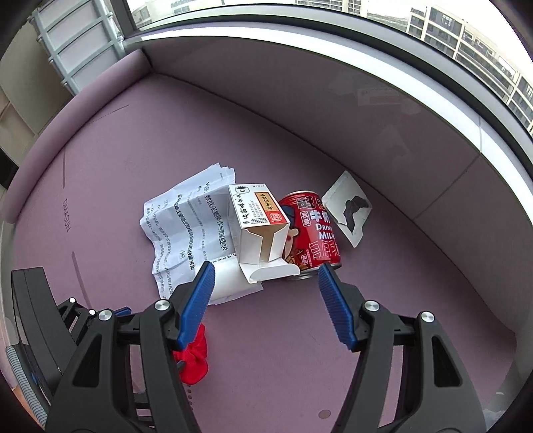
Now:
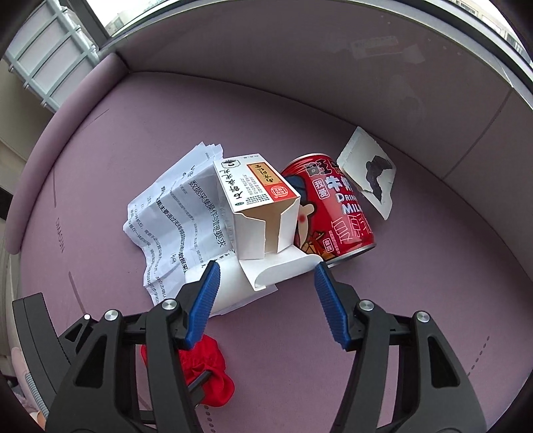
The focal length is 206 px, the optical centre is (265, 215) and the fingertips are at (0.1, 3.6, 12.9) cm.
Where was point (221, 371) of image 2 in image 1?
[202, 352]
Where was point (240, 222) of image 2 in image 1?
[244, 235]
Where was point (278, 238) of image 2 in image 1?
[270, 251]
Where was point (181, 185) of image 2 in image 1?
[198, 197]
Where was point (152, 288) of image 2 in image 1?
[159, 276]
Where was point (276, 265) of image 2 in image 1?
[266, 268]
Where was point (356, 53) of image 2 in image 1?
[360, 100]
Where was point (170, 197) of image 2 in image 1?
[187, 205]
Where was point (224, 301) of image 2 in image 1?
[220, 292]
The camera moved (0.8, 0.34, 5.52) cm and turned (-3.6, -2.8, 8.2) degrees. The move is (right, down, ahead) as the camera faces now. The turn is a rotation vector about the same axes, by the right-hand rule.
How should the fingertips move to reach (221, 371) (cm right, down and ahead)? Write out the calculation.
Same point in image 1: (202, 352)
Lens distortion: too large to triangulate
Estimated depth: about 14.9 cm
Right of the camera: about -4.2 cm
Down from the camera: about 14.8 cm
From the fingertips = (right, down, depth) - fingertips = (-4.2, 14.8, 14.9) - (0.1, 3.6, 12.9) = (-4.3, 11.2, 2.0) cm
Between the fingers? no
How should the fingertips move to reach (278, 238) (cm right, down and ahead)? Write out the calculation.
Same point in image 1: (270, 251)
Lens distortion: small
Corrected for the turn = (270, 251) rotated by (3.6, 2.8, -8.2) degrees = (284, 236)
Parallax in x = 284 - 278 = 6 px, too small to triangulate
Estimated depth: about 12.9 cm
Right of the camera = (x - centre x) * depth / focal length = (278 - 265) * 12.9 / 206 = 0.8 cm
Down from the camera = (y - centre y) * depth / focal length = (238 - 215) * 12.9 / 206 = 1.4 cm
From the fingertips = (right, down, depth) - fingertips = (0.8, 1.4, 12.9) - (0.1, 3.6, 12.9) = (0.7, -2.2, 0.0) cm
Between the fingers? no
